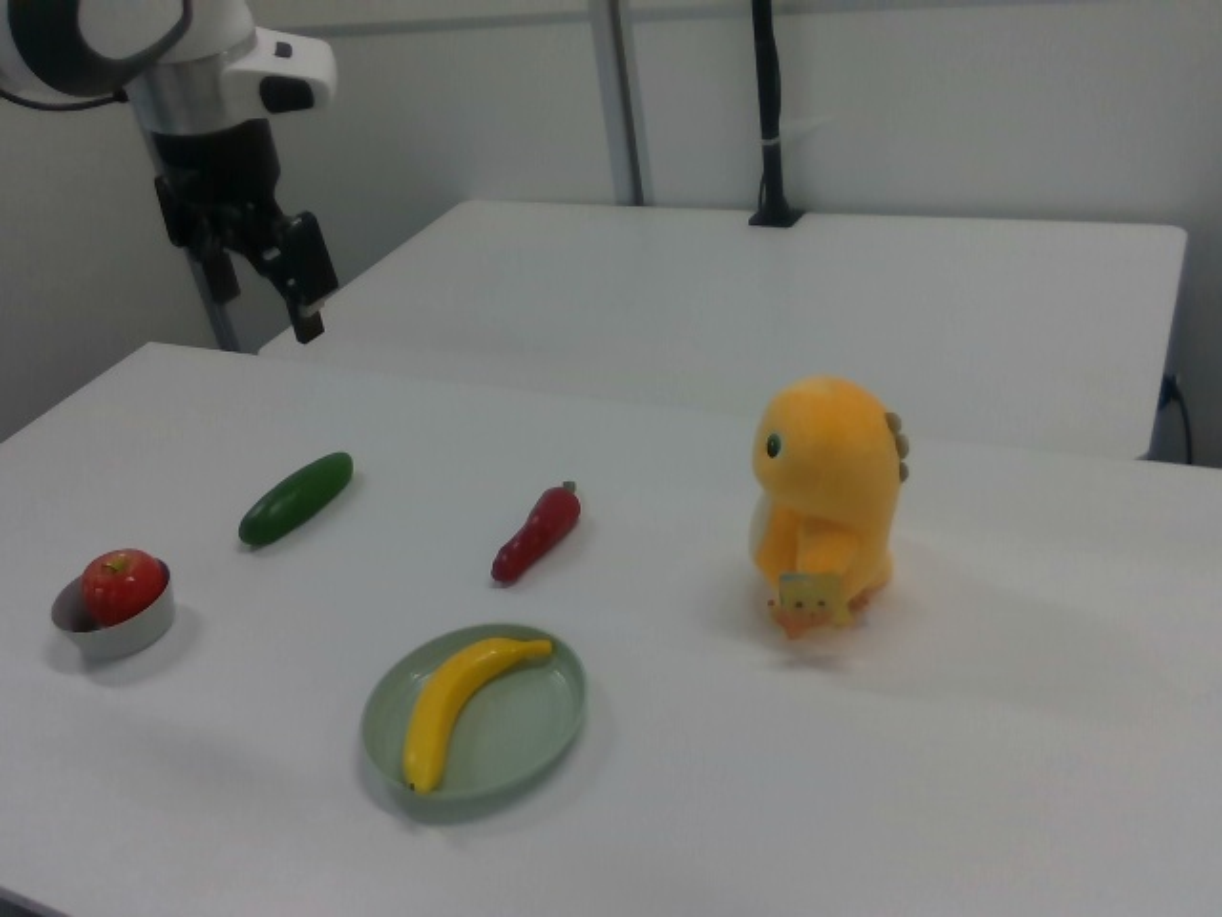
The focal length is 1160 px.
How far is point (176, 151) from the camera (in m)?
0.75
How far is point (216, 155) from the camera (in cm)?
75.0
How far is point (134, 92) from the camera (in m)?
0.72
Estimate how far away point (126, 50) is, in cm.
63.2
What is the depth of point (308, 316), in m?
0.83
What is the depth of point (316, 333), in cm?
84.8
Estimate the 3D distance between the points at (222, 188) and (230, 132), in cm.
4.0
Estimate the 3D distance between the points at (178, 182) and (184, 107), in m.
0.06
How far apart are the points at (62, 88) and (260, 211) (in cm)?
17.2
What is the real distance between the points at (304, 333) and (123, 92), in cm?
19.7
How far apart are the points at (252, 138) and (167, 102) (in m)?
0.06
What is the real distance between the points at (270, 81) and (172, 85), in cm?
5.8
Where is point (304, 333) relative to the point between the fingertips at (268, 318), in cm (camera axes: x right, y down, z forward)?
3.6, 1.5, -3.3
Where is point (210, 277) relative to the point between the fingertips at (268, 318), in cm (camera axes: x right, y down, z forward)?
-4.2, -3.0, -0.3
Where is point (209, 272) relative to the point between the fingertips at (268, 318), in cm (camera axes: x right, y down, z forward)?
-4.3, -3.4, -0.7
